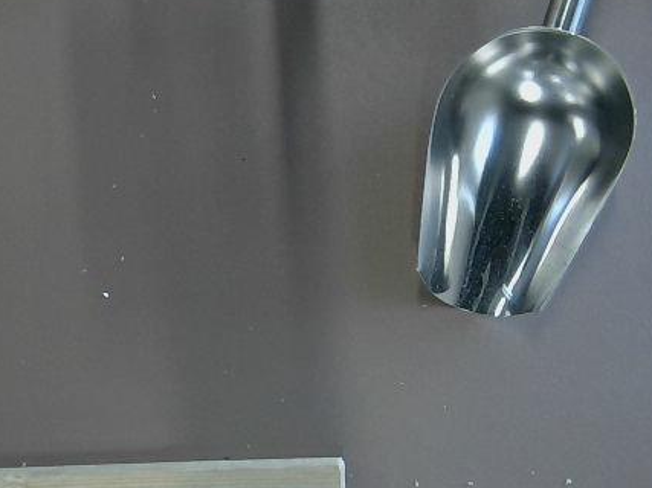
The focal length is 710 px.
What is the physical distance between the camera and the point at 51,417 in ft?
1.322

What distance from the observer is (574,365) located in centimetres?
38.0

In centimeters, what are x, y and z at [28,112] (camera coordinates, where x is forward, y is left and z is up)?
(41.9, 17.7, 7.9)

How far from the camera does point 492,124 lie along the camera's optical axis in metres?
0.365

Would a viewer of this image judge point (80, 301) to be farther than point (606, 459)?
Yes

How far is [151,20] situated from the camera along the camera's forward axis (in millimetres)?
417

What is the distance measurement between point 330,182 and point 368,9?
0.101m

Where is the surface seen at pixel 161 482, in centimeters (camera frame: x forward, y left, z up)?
(38.3, 9.1, -13.2)

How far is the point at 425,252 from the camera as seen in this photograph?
368mm

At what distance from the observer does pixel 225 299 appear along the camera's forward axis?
1.312 ft

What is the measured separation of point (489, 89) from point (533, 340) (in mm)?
136

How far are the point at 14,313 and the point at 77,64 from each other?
0.152m

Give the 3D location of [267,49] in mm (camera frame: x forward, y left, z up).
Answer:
(410, 33, 112)

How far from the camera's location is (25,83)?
421 millimetres

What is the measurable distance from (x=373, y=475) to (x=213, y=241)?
158 mm

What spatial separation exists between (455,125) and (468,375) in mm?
135

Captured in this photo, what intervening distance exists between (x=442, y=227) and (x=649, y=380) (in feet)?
0.454

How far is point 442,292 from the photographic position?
0.372m

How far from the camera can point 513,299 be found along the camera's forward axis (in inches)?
14.49

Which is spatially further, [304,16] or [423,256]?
[304,16]

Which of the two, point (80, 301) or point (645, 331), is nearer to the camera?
point (645, 331)
